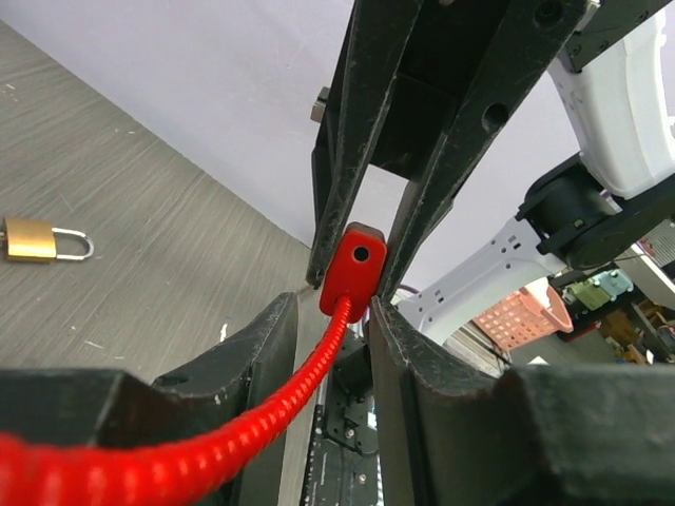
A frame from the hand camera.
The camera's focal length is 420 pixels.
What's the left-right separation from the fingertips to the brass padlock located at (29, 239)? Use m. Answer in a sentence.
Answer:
Relative to the jaws, the side-to-side position of the brass padlock located at (29, 239) is 0.304 meters left.
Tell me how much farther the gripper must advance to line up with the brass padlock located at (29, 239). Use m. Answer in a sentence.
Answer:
The remaining forward travel before the fingers are even with the brass padlock located at (29, 239) is 0.185 meters.
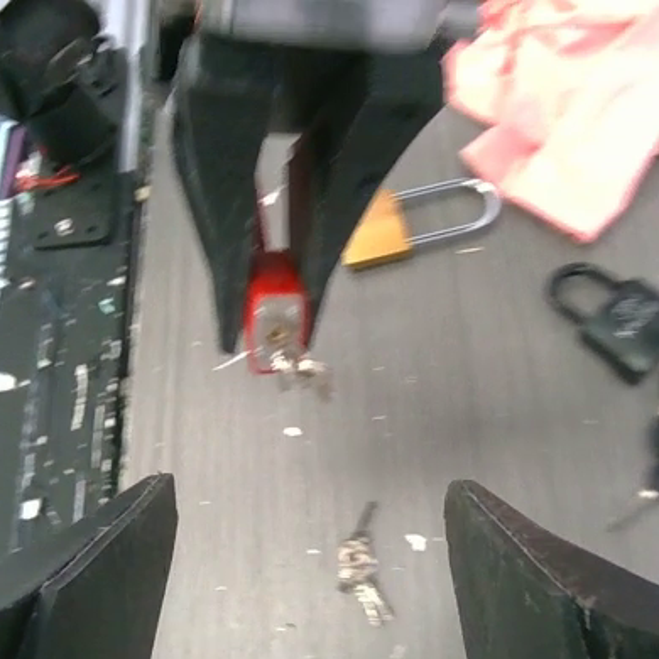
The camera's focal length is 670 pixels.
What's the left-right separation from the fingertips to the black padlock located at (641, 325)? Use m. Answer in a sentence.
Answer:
Relative to the jaws, the side-to-side position of the black padlock located at (641, 325) is 0.198 meters right.
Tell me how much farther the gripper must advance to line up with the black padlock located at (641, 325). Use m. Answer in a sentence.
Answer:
The remaining forward travel before the fingers are even with the black padlock located at (641, 325) is 0.217 meters.
